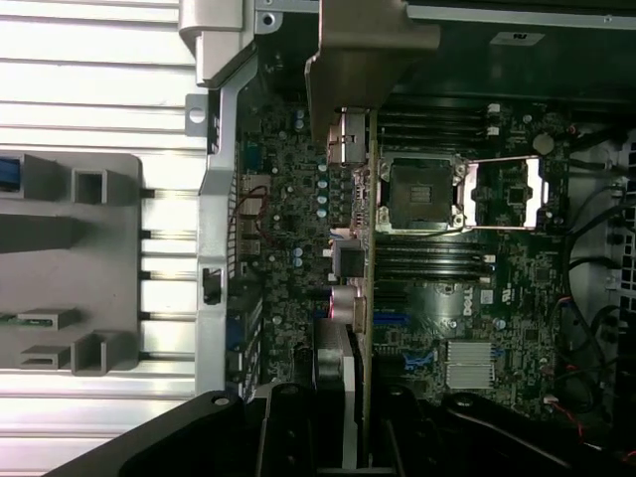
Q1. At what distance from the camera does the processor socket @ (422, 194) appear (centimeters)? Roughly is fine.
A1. 36 cm

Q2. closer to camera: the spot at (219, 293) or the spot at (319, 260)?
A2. the spot at (219, 293)

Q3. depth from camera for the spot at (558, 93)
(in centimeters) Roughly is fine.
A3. 34 cm

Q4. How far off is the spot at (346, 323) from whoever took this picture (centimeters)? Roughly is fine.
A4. 14 cm

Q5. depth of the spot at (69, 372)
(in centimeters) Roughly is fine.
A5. 38 cm

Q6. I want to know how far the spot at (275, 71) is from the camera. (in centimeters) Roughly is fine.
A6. 30 cm

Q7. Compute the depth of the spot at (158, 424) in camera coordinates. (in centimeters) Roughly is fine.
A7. 9 cm

